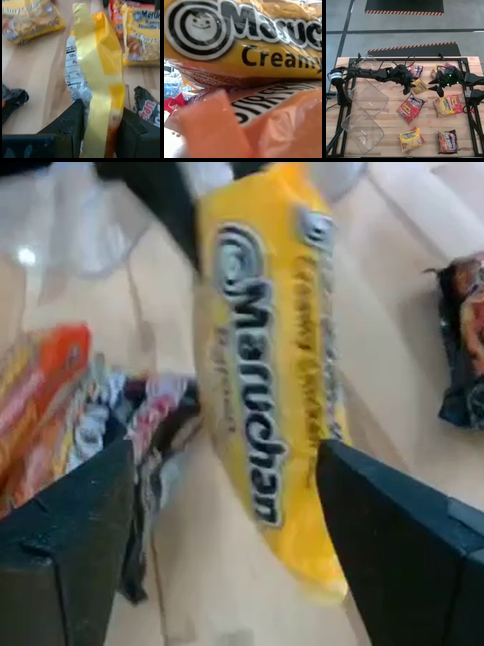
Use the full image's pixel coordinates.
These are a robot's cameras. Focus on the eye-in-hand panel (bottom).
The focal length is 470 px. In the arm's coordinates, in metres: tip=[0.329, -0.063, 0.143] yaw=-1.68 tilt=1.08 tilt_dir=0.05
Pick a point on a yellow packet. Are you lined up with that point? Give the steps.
Yellow packet: pixel (266, 374)
Spot straight below the gripper: (302, 620)
Gap right in the image ≈ 0.009 m (as if seen from straight overhead; perspective puts the point's pixel left of the landing spot)
Gap up in the image ≈ 0.041 m
Image right, in the arm's axes = (cos(yaw), sin(yaw)) = (cos(-1.68), sin(-1.68)) = (-0.109, -0.994)
Image up, in the arm's axes = (-sin(yaw), cos(yaw)) = (0.994, -0.109)
Move = gap right · image right + gap up · image up = 0.009 · (-0.109, -0.994) + 0.041 · (0.994, -0.109) = (0.040, -0.013) m
Goal = tip + move = (0.329, -0.063) + (0.040, -0.013) = (0.369, -0.076) m
Distance to move = √(0.040² + (-0.013)²) = 0.042 m
Lined up (within 0.02 m)? 0.042 ≥ 0.02, so no
